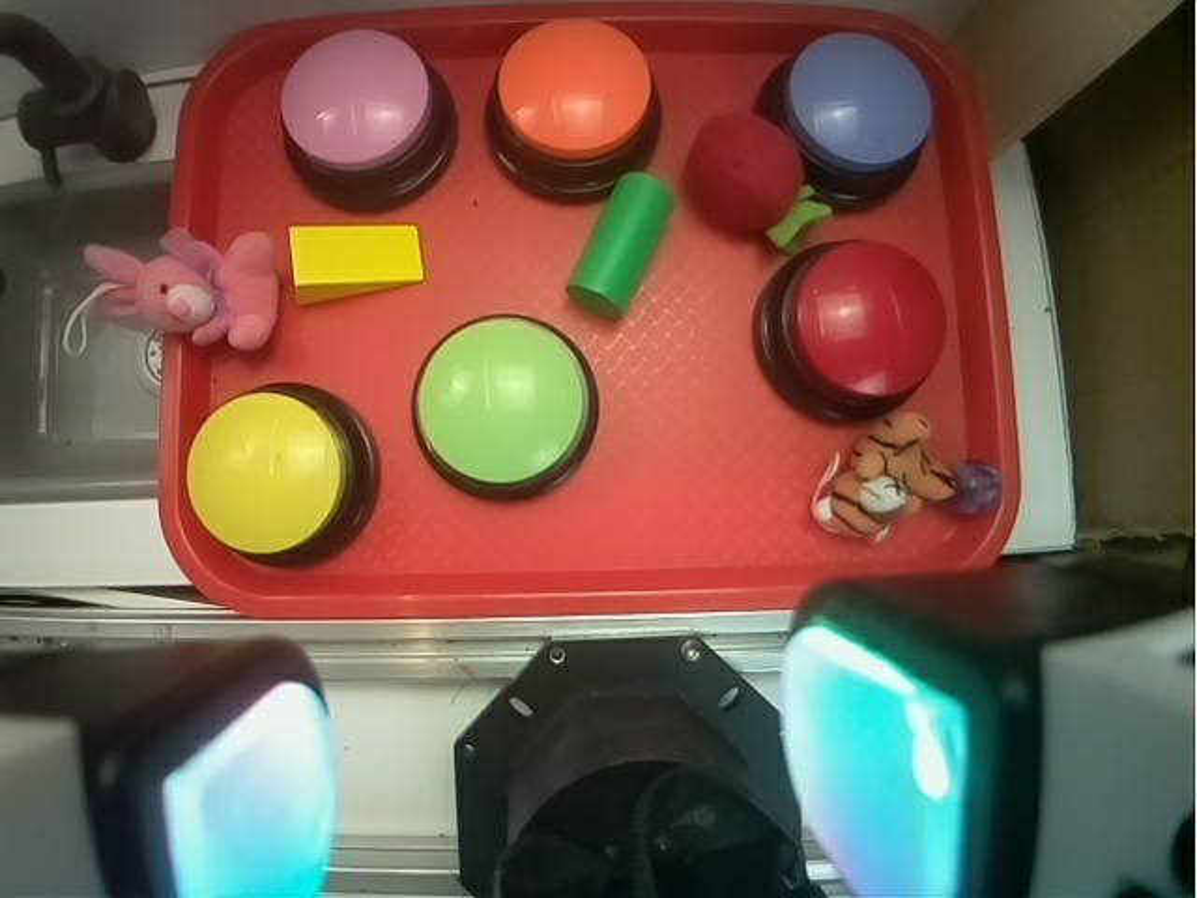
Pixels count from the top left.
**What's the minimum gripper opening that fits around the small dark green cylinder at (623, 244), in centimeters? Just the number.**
2.9

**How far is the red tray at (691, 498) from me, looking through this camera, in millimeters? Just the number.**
297

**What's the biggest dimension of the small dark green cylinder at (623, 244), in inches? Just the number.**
2.6

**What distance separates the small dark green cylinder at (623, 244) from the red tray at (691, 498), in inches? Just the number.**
4.8

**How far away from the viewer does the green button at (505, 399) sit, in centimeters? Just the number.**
26.5

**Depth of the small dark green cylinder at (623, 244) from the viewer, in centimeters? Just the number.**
27.7

